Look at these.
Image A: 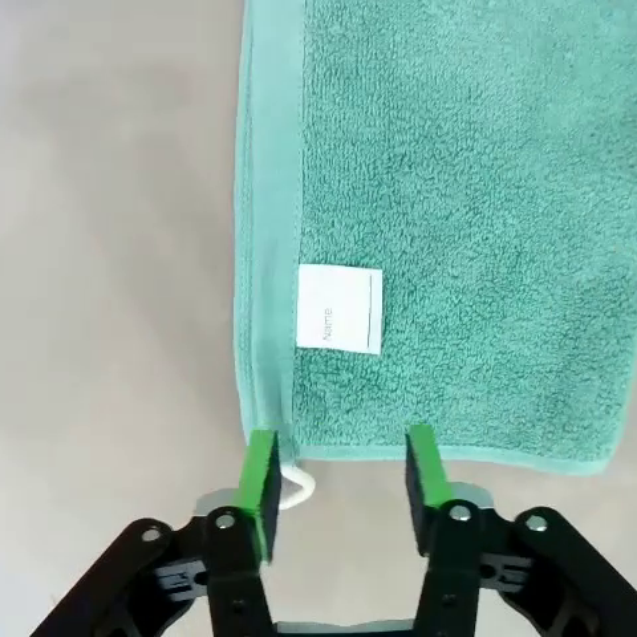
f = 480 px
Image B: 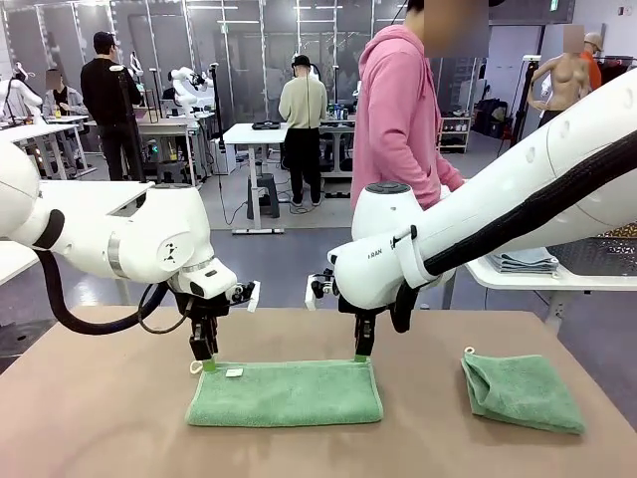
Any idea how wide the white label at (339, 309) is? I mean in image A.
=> roughly 32 millimeters
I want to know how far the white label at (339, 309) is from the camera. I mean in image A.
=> That's 182 millimeters.
